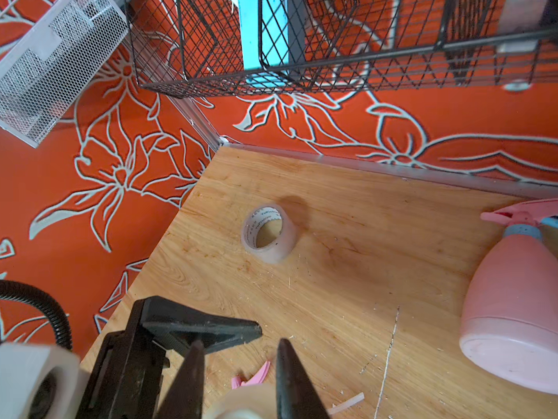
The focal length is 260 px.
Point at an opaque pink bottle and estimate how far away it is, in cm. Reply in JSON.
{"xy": [523, 310], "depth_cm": 22.3}
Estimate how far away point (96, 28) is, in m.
0.415
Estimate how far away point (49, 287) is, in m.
0.586
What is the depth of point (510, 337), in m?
0.217
